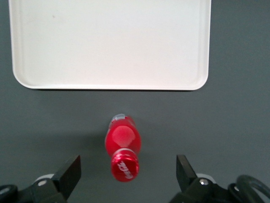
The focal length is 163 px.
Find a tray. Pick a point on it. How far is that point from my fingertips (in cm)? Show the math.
Where the fingertips would meet: at (126, 157), depth ≈ 15.5 cm
Tray: at (108, 44), depth ≈ 31.7 cm
Forward = object depth − fingertip depth = 31.7 − 15.5 = 16.2 cm
Right of the fingertips ≈ -4.5 cm
Down from the fingertips ≈ -16.5 cm
Total distance = √(forward² + right² + down²) = √(16.2² + (-4.5)² + (-16.5)²) = 23.6 cm
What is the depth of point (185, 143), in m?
0.353
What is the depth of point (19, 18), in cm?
29.3
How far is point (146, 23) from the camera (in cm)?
32.2
